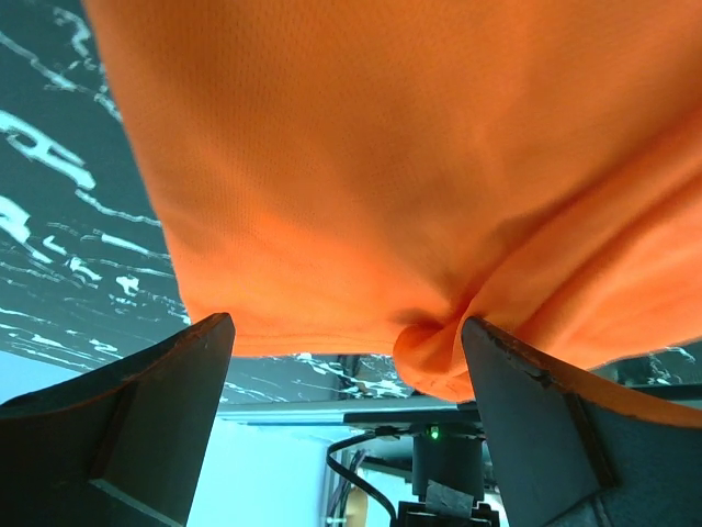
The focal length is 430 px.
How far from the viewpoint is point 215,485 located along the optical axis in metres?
0.531

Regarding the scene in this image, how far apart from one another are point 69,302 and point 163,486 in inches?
6.69

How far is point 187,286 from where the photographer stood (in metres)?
0.161

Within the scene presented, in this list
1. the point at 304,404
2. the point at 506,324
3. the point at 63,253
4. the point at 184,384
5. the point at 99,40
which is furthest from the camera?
the point at 304,404

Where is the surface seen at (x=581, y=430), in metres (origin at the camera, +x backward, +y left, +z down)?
(-0.073, -0.039, 0.028)

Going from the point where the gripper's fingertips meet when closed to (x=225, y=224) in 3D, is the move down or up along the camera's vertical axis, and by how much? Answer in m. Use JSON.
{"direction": "up", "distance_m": 0.032}

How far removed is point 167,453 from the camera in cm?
9.6

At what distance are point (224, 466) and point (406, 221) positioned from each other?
54.0 centimetres

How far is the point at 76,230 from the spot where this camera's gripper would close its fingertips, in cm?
10.5

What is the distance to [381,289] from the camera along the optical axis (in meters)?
0.153

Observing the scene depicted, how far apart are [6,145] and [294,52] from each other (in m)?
0.094

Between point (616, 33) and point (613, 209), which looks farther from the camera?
point (613, 209)

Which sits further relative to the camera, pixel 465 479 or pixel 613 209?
pixel 465 479

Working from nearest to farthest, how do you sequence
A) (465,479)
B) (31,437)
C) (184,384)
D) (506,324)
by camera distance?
(31,437)
(184,384)
(506,324)
(465,479)

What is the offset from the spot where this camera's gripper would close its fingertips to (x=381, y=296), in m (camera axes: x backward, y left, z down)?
(-0.010, -0.013, -0.008)

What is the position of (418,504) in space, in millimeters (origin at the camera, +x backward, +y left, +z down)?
(-350, -54, 195)

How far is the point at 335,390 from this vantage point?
0.346 metres

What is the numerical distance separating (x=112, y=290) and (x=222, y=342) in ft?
0.333

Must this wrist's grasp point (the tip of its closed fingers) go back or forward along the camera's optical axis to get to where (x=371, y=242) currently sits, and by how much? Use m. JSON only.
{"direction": "back", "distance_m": 0.024}

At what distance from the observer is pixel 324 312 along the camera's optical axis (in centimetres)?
17.8

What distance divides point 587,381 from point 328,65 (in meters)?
0.081

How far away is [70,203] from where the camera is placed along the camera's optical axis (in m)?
0.140

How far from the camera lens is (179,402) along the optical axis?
10.2 cm

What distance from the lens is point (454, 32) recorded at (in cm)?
7.3

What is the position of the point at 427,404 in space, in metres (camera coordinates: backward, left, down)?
(-0.360, -0.063, 0.116)

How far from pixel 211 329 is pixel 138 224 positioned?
0.052 m

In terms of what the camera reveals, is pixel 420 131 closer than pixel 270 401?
Yes
